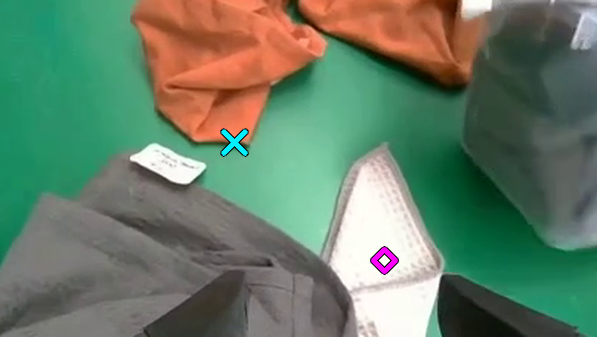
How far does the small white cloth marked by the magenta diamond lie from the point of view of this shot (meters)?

about 0.357 m

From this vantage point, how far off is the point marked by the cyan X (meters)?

about 0.401 m

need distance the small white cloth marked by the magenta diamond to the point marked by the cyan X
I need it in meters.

about 0.156 m

